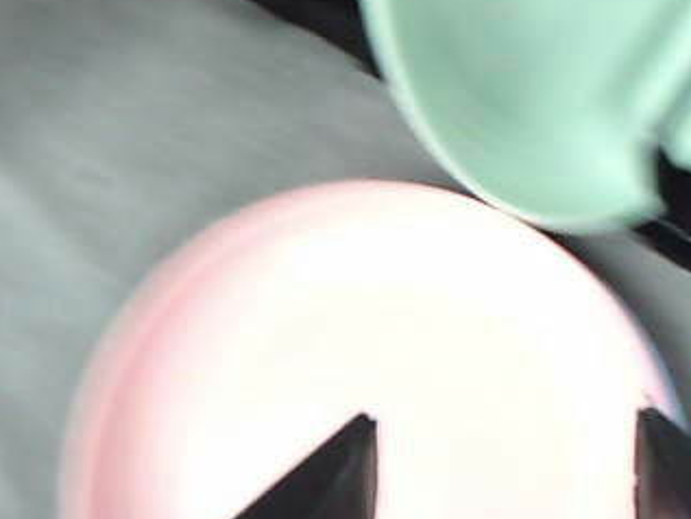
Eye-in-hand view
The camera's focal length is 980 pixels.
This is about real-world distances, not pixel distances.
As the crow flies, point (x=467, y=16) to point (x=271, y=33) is 15.4 centimeters.
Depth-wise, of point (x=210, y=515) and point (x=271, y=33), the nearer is point (x=210, y=515).
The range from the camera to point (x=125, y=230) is 42.6 centimeters.
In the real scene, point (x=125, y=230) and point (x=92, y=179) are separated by 2.9 centimeters, point to point.
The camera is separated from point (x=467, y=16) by 30.0 centimeters.
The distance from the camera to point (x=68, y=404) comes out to 40.9 centimeters.
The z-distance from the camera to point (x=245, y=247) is 38.3 centimeters.
